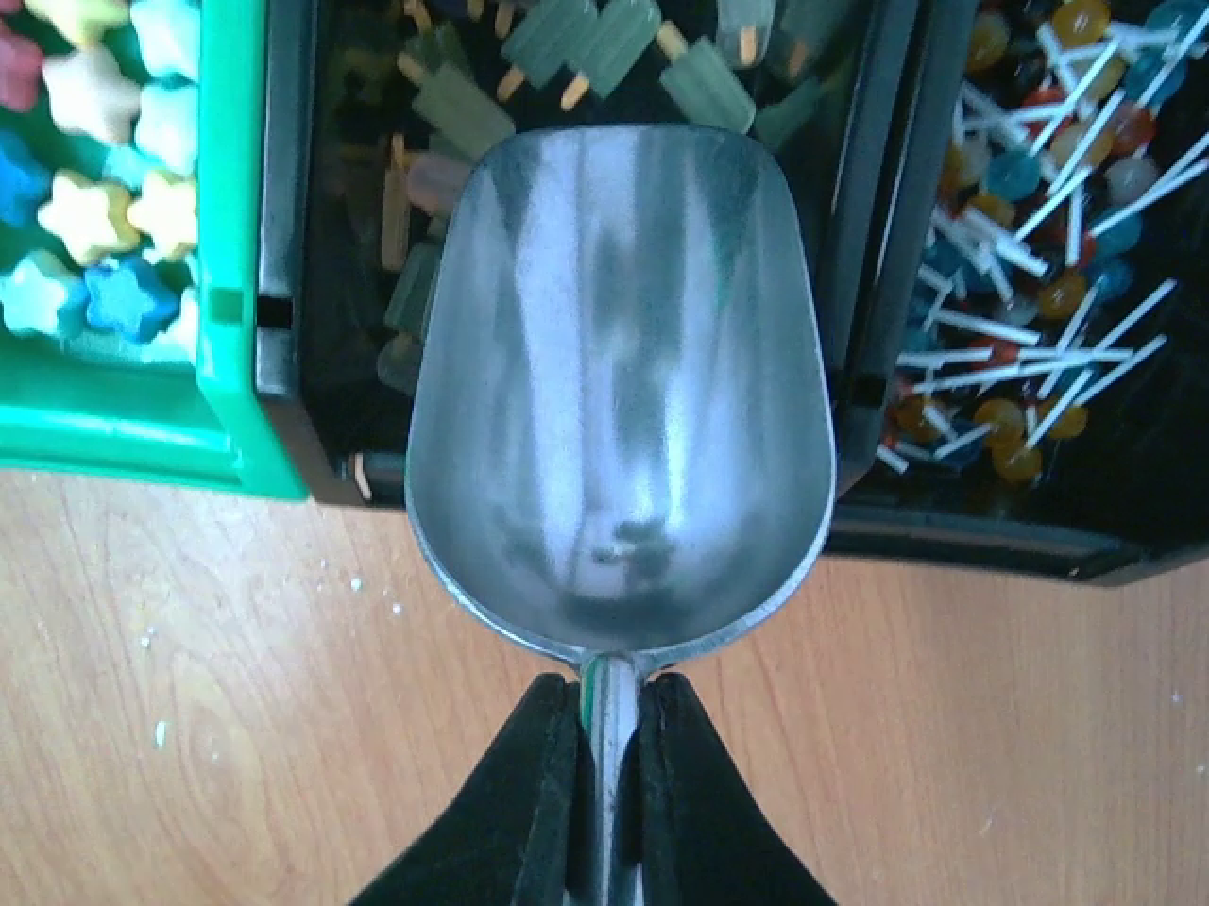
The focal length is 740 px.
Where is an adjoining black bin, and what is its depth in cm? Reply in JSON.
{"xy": [1119, 514], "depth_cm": 21.9}
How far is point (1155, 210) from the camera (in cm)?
22.0
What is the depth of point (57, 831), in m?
0.257
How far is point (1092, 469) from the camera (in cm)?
23.3
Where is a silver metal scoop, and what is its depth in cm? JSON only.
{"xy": [624, 452], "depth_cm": 10.5}
